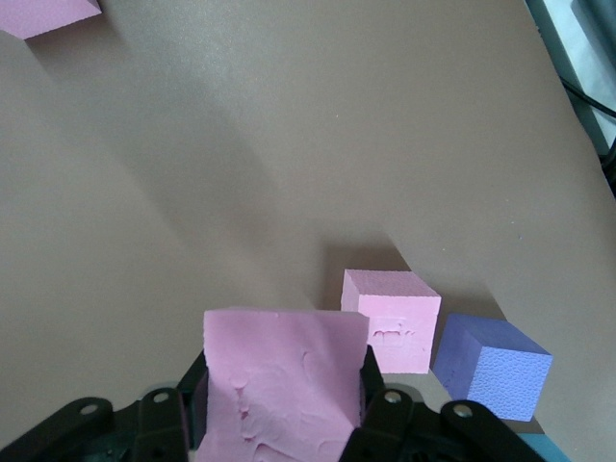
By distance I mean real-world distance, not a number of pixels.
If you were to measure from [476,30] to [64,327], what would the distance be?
1.356 feet

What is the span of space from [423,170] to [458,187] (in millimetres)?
35

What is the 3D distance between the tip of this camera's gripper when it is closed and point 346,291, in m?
0.150

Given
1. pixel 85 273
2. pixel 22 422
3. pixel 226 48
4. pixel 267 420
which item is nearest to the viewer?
pixel 267 420

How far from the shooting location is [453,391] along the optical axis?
0.308 metres

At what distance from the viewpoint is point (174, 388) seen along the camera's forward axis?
12.0 cm

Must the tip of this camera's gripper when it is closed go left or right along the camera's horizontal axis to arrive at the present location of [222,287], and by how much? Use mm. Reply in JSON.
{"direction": "left", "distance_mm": 64}

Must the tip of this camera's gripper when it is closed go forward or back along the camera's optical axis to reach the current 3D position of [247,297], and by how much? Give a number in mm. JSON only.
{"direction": "forward", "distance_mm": 155}

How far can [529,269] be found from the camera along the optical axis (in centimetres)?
33.4

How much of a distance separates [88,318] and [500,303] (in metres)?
0.362

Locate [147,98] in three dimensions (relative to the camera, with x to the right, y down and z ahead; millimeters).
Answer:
(-123, -103, 279)

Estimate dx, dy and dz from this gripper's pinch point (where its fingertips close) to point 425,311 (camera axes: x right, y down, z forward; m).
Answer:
(0.093, -0.007, 0.105)

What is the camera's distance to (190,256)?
1.009ft

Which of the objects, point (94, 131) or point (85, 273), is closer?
point (94, 131)

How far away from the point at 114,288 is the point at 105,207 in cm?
6.8

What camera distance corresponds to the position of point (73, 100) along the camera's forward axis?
0.275 metres

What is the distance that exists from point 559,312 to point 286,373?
12.71 inches

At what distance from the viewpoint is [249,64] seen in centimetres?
28.0

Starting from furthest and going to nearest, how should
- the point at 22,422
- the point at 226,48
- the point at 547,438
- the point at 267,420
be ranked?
the point at 547,438
the point at 22,422
the point at 226,48
the point at 267,420

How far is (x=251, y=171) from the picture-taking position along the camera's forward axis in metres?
0.297

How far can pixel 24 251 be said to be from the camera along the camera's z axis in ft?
0.971

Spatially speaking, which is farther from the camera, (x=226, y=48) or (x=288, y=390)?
(x=226, y=48)

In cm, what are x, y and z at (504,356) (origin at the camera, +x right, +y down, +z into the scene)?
(14.8, 9.3, 28.2)

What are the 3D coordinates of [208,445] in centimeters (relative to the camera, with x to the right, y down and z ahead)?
(-3.6, 7.4, 13.0)

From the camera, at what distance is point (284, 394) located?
13.2 cm

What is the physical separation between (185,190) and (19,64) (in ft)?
0.471
